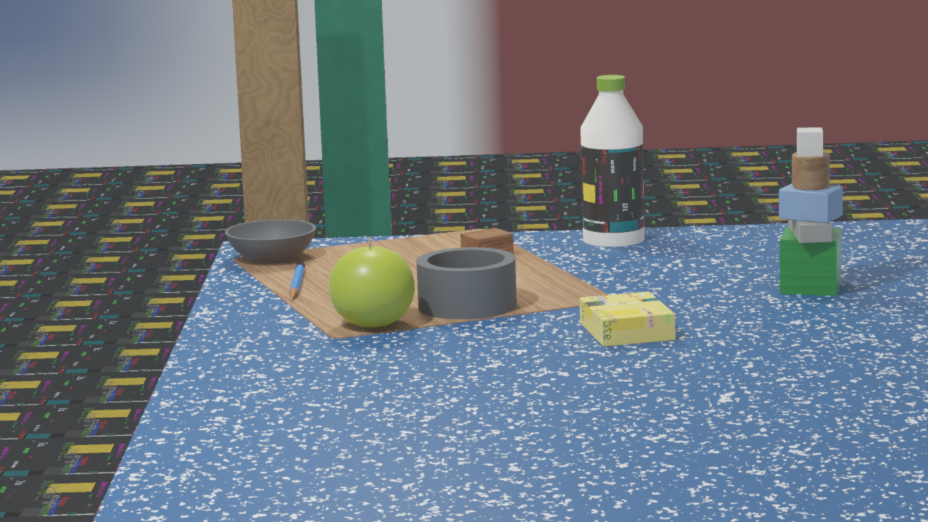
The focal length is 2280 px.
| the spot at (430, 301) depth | 2.21 metres |
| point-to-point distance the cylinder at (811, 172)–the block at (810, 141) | 0.03 metres |
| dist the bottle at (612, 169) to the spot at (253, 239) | 0.39 metres |
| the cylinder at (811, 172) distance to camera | 2.23 metres |
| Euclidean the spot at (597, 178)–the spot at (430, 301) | 0.33 metres |
